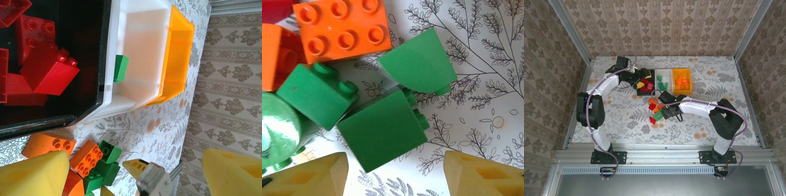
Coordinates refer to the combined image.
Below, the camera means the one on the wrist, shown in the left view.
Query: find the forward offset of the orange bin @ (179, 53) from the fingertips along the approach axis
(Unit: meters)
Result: 0.287 meters from the fingertips.
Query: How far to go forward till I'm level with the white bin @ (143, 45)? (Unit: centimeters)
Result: The white bin @ (143, 45) is 20.5 centimeters ahead.
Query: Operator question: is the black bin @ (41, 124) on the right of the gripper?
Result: No
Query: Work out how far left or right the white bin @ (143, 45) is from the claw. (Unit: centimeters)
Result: Roughly 1.5 centimeters right for the white bin @ (143, 45).
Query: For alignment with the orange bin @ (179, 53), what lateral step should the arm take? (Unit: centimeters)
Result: Just about 10.1 centimeters right.
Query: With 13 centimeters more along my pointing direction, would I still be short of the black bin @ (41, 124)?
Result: No
